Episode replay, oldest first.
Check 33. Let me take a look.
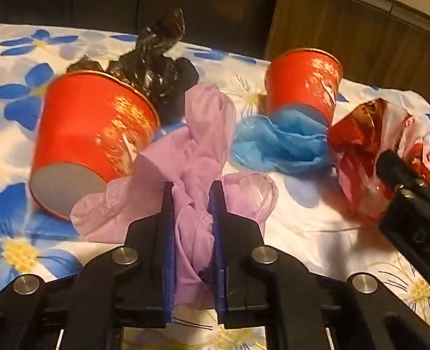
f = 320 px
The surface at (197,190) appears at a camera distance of 11.6 centimeters.
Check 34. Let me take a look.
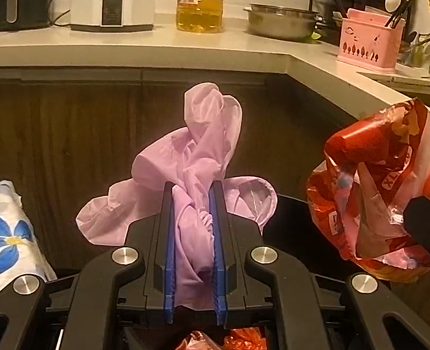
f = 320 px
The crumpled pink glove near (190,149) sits 12.5 centimeters from the camera.
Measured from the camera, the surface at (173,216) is 10.5 centimeters away.
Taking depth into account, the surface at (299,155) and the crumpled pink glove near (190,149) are 65.3 centimeters apart.
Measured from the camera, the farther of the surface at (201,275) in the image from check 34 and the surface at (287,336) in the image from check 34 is the surface at (201,275) in the image from check 34.
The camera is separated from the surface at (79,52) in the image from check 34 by 61.9 centimeters.
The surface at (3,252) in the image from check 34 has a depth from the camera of 31.2 centimeters.
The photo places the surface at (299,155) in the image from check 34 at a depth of 74.3 centimeters.
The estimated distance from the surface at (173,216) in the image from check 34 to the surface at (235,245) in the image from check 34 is 2.5 centimeters.
